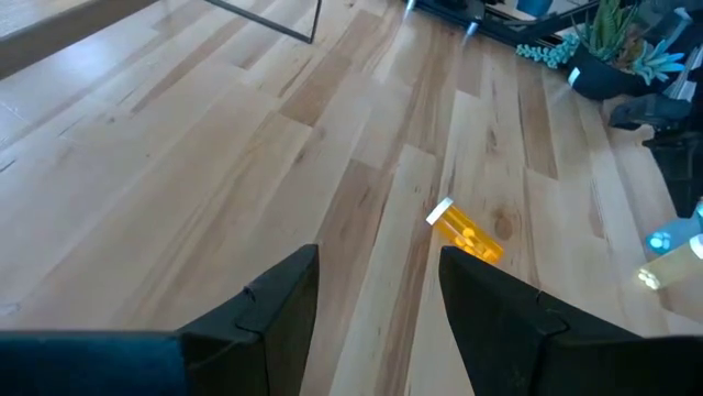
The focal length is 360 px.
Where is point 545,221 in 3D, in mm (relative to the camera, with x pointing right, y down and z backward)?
(189, 20, -349)

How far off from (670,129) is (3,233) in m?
0.541

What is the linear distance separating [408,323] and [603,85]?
1.631 feet

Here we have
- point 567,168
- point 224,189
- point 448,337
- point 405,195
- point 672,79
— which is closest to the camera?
point 448,337

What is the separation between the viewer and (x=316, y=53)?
426mm

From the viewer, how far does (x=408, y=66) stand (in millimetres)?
464

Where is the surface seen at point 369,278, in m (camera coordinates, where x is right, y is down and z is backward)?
(0.012, 0.057, -0.262)

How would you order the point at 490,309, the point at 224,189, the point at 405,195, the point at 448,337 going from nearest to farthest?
the point at 490,309, the point at 448,337, the point at 224,189, the point at 405,195

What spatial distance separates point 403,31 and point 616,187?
35.1 centimetres

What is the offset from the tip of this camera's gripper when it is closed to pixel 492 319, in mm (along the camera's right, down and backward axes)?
(19, 6, 35)

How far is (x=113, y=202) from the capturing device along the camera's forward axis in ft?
0.807

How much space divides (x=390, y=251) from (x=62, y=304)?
0.697 ft

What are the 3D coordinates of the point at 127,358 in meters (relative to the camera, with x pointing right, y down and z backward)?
(-0.022, 0.015, -0.034)

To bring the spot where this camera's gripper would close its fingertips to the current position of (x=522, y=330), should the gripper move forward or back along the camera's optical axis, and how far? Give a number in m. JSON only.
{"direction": "back", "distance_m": 0.045}

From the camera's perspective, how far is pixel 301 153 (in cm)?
32.1

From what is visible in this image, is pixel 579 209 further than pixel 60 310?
Yes

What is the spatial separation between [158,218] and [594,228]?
1.317ft

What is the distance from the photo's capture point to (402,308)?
25.4 cm

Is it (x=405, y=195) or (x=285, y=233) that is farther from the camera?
(x=405, y=195)

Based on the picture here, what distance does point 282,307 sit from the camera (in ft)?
0.221

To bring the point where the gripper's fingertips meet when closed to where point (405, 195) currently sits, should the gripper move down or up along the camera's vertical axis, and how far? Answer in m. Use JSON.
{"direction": "up", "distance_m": 0.024}

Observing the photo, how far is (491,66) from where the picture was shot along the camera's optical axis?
20.73 inches

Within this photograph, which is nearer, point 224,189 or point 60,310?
point 60,310

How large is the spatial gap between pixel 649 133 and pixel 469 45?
0.300 metres

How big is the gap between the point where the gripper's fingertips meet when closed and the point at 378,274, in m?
0.161

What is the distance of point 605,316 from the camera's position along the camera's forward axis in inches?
11.69

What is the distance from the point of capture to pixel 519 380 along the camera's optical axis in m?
0.066
